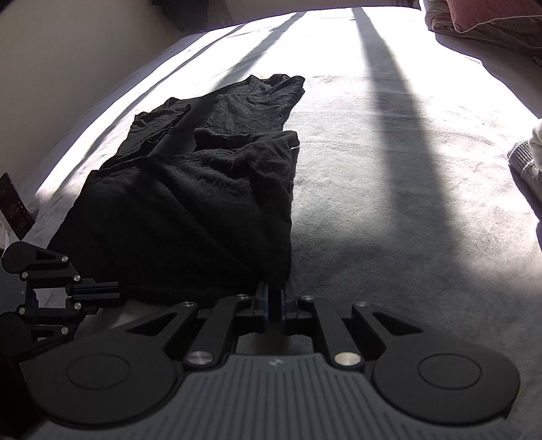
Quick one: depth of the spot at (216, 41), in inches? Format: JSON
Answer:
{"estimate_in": 35.1}
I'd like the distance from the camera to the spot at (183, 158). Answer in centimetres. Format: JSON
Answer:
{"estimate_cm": 28.7}
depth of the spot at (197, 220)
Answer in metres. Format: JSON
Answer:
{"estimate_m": 0.213}
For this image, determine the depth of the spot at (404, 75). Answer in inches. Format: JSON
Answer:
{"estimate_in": 11.6}
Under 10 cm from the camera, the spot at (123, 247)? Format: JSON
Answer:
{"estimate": false}
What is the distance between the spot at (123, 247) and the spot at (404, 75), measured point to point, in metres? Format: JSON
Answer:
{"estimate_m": 0.437}
